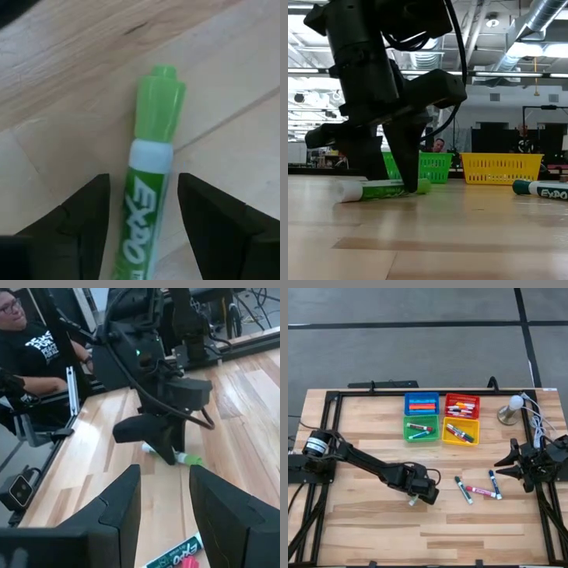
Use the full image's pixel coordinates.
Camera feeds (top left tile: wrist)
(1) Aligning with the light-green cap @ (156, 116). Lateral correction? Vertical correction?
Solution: right 0.2 cm, then up 3.3 cm
